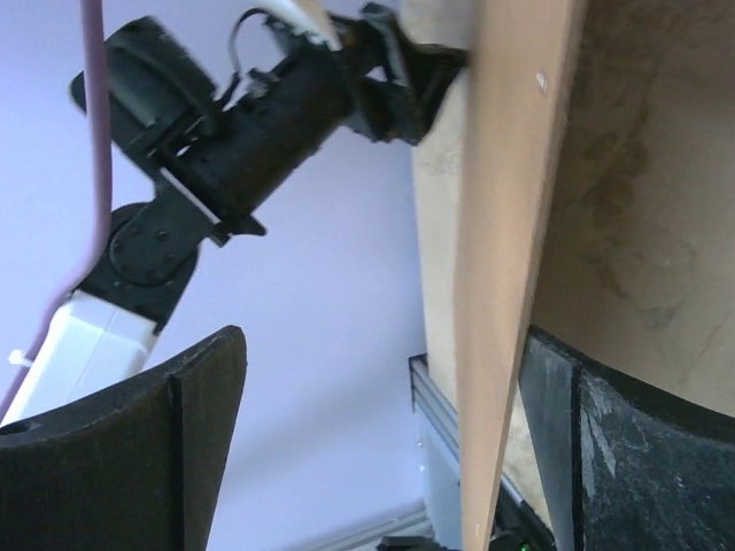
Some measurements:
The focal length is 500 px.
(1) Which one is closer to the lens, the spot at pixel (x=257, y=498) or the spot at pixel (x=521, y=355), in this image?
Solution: the spot at pixel (x=521, y=355)
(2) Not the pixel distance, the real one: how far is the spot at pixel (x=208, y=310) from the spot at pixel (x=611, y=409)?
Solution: 53.2cm
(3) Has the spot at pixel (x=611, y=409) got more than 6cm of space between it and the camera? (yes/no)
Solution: yes
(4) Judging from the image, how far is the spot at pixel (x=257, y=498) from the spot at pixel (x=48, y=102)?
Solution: 54.1cm
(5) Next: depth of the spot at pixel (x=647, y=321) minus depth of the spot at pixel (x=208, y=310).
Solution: -30.6cm
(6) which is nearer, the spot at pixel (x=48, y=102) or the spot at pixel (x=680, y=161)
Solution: the spot at pixel (x=680, y=161)
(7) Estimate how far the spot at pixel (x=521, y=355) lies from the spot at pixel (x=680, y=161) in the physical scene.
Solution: 15.0cm
